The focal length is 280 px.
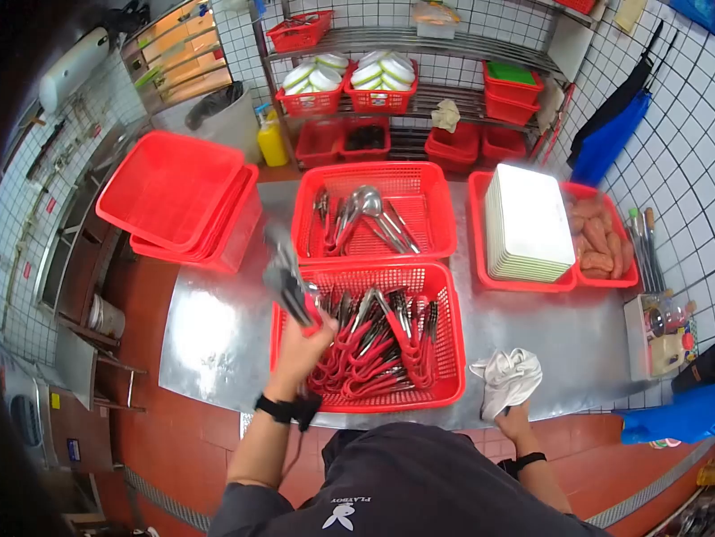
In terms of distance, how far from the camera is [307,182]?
32.31 inches

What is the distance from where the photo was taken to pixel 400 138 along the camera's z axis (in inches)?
90.10

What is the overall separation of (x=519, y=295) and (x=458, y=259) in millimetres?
224

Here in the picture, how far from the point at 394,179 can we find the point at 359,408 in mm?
697

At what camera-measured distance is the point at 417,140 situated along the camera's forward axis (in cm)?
226.3

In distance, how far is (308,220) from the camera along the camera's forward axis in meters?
0.779

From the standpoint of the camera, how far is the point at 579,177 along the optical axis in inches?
42.15

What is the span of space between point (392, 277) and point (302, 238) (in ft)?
0.875

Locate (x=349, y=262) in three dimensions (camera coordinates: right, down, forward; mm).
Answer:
(-21, -15, 700)

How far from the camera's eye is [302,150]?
215.3 centimetres

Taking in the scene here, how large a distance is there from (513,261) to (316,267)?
1.603 feet

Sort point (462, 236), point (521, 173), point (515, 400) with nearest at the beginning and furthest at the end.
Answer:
point (515, 400) → point (521, 173) → point (462, 236)

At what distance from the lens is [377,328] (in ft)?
2.218

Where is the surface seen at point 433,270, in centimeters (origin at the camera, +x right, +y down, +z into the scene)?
(18.7, 0.5, 65.7)

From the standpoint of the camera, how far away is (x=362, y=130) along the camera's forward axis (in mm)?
2081

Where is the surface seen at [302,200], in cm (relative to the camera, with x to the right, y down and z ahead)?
(-16.6, -20.0, 79.1)

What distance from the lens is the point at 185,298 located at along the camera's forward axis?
2.744 ft

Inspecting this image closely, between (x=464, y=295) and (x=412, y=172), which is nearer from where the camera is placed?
(x=464, y=295)

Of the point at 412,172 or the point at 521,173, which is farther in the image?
the point at 412,172

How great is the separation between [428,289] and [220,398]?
69.1 centimetres

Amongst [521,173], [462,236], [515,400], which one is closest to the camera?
[515,400]

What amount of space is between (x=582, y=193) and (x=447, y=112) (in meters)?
1.050
